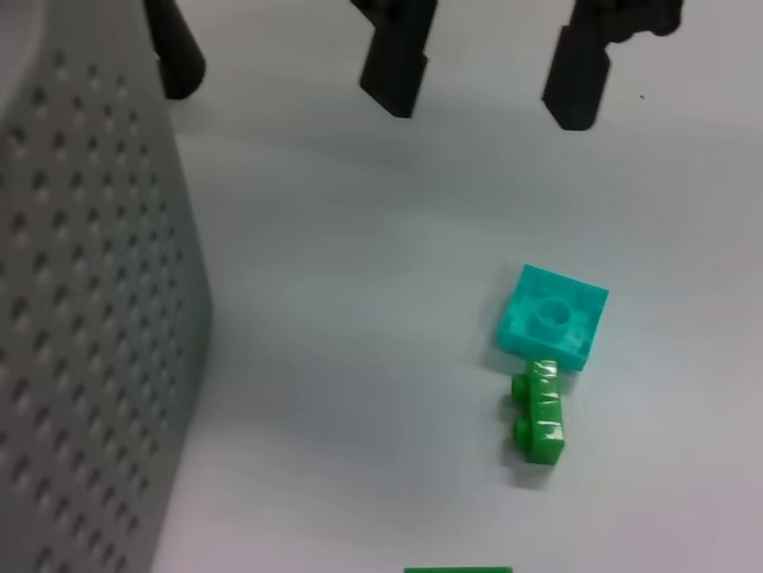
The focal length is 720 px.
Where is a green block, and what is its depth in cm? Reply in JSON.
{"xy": [537, 388], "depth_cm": 23.3}
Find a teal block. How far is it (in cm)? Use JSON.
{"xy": [550, 322], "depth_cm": 25.7}
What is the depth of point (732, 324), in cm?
26.6
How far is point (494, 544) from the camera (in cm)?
21.9
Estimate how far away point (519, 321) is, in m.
0.26
